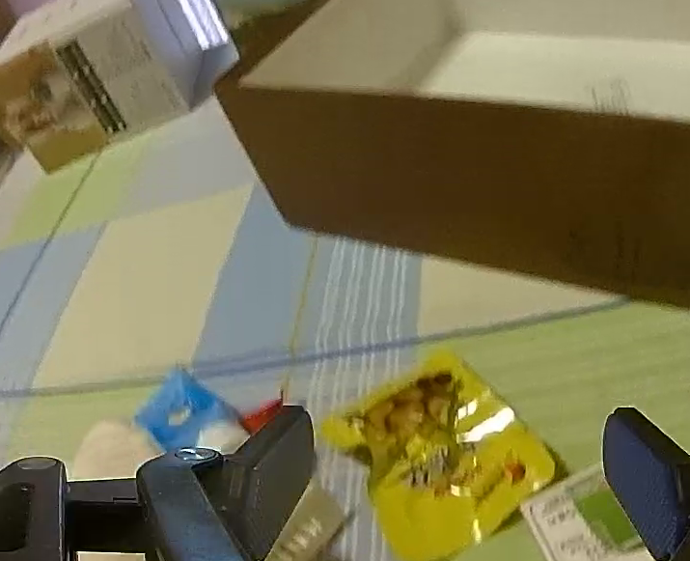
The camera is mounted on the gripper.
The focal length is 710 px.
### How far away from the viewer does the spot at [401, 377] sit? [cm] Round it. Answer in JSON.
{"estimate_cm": 37}

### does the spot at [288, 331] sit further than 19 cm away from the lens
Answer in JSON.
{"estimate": true}

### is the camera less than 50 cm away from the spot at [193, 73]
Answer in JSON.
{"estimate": false}

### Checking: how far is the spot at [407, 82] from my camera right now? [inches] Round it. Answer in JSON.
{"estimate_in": 22}

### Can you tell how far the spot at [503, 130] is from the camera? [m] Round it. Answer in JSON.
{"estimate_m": 0.31}

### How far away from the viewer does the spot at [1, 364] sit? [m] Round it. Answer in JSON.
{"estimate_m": 0.53}

